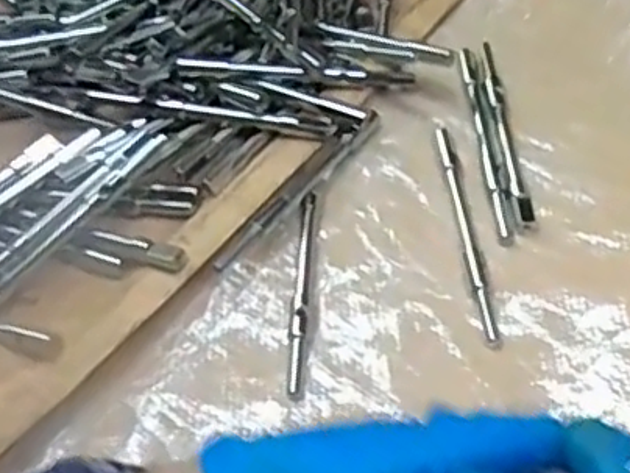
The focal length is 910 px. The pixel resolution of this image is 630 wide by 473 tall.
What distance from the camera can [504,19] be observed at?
0.470m

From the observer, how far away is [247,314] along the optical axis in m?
0.405

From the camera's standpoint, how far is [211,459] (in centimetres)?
28.5

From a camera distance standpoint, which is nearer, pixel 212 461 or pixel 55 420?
pixel 212 461

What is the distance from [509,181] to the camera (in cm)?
41.4

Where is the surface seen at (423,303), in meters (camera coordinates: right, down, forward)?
(0.047, 0.029, 0.393)

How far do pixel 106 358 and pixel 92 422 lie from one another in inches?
1.02

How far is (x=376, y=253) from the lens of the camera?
408 mm

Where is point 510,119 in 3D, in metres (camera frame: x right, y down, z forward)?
(0.094, -0.057, 0.435)

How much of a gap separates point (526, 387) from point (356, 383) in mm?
70

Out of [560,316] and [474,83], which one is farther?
[474,83]

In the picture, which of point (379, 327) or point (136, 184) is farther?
point (136, 184)

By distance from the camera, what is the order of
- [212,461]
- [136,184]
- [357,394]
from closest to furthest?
[212,461]
[357,394]
[136,184]

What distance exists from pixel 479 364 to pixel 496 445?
0.081 m

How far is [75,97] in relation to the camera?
18.36 inches

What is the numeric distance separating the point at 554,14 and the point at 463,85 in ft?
0.215

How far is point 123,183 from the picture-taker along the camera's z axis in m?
0.426

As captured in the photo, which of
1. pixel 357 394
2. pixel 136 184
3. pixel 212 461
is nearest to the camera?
pixel 212 461

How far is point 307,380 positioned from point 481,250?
9.5cm

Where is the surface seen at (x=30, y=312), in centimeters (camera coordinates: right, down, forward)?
(-12.4, 3.4, 42.3)

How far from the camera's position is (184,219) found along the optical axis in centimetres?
42.8

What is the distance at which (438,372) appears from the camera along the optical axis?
14.63 inches

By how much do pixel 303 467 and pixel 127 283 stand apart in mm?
154
